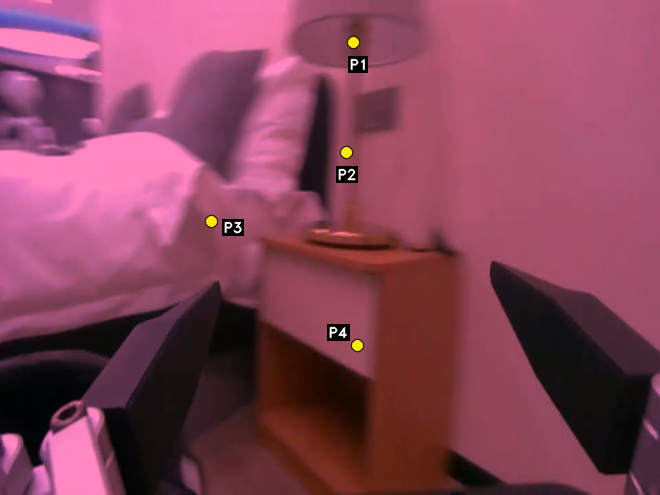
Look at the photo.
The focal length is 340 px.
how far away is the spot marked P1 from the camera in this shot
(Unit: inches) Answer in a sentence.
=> The range from the camera to the spot marked P1 is 30.1 inches.
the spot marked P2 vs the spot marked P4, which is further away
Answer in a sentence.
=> Looking at the spot marked P2 and the spot marked P4, the one further back is the spot marked P2.
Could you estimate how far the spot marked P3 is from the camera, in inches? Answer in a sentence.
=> The distance from the camera to the spot marked P3 is 27.7 inches.
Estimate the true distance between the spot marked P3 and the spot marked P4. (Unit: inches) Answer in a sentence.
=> The spot marked P3 and the spot marked P4 are 14.0 inches apart.
